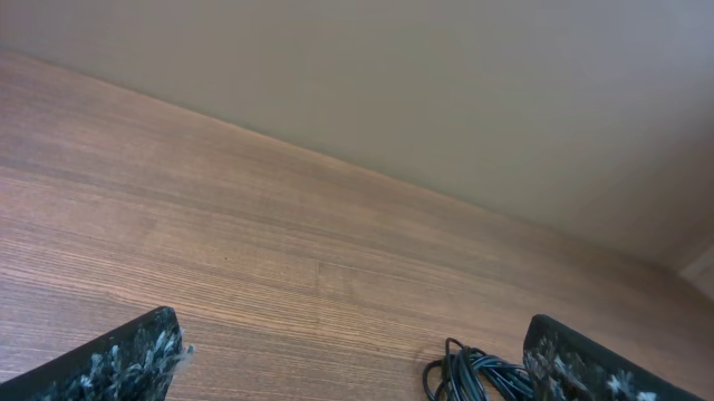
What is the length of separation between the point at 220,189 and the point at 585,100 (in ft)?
2.042

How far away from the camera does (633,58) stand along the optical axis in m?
0.600

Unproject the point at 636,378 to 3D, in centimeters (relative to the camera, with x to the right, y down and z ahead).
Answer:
(4.8, 3.1, 6.2)

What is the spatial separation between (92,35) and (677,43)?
91.1 cm

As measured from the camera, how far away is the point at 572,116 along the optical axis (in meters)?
0.647

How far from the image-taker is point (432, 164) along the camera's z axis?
0.672m

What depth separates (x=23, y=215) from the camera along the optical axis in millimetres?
289

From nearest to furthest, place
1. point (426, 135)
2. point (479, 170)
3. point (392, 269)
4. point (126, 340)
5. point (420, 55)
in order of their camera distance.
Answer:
point (126, 340)
point (392, 269)
point (420, 55)
point (426, 135)
point (479, 170)

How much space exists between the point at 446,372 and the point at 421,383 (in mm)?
25

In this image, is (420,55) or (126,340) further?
(420,55)

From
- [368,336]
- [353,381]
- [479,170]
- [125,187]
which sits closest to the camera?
[353,381]

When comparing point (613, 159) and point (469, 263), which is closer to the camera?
point (469, 263)

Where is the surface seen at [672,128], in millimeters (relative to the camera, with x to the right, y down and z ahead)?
(598, -139, 680)

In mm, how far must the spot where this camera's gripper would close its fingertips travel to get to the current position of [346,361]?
224

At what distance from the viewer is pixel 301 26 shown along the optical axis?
52.7cm

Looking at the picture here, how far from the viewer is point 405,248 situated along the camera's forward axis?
0.477 m

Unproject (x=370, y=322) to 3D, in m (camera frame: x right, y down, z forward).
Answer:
(0.013, 0.115, 0.345)

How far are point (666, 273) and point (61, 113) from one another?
1.187 m

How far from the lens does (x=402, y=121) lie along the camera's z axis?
62.2 cm

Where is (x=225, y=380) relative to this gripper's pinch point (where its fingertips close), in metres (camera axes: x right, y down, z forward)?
(-0.089, 0.089, 0.151)

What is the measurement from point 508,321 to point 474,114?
0.354m

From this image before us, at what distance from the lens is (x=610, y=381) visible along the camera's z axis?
65 mm

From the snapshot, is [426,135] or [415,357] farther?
[426,135]

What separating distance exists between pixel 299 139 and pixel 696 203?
86.8cm

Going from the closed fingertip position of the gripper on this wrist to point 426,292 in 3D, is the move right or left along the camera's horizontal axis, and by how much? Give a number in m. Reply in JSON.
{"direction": "right", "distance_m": 0.080}

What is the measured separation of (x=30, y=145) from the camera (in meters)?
0.358

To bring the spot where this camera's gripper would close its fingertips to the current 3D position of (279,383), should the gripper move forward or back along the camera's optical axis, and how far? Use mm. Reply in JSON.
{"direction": "forward", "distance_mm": 164}
